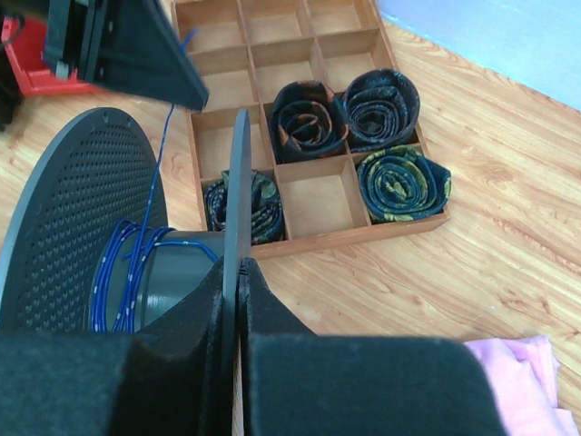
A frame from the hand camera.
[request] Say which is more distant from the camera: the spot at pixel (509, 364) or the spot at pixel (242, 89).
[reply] the spot at pixel (242, 89)
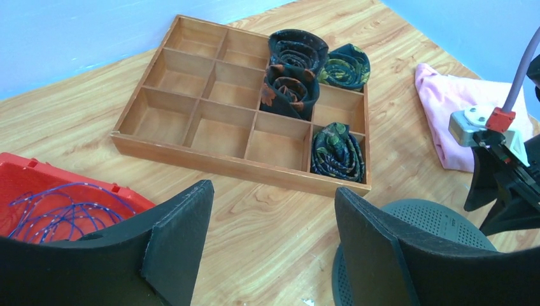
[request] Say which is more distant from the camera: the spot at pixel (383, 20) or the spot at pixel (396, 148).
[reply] the spot at pixel (383, 20)
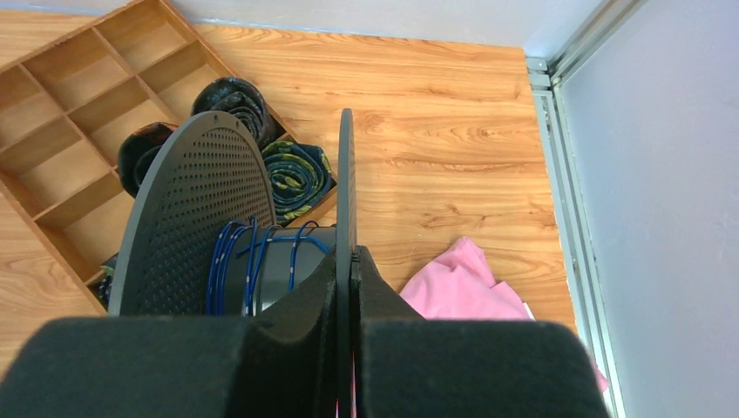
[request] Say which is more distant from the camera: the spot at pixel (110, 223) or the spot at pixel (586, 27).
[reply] the spot at pixel (586, 27)
